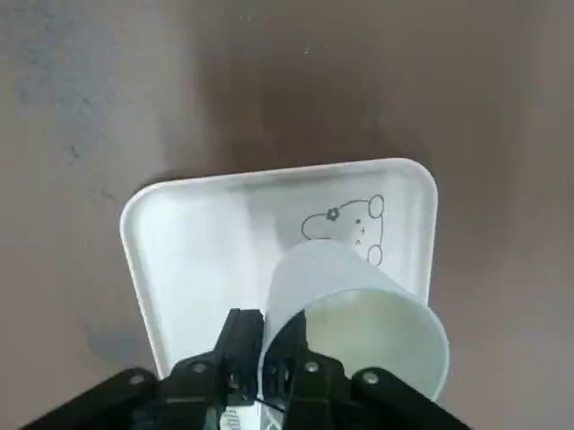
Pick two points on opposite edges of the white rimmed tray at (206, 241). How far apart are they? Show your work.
Actual size ≈ 22.9 cm
Edges: (135, 287), (437, 202)
Size in pixels = sqrt((437 - 135)^2 + (287 - 202)^2) = 314 px
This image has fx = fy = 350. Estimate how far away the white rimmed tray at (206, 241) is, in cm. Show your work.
Distance from the camera = focal length * actual size / size in pixels = 350 * 22.9 / 314 = 25.5 cm
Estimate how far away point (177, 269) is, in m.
0.252
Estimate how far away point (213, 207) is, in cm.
24.0
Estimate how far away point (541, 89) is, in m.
0.244
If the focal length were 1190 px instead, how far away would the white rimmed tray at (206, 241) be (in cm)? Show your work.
Distance from the camera = focal length * actual size / size in pixels = 1190 * 22.9 / 314 = 86.8 cm
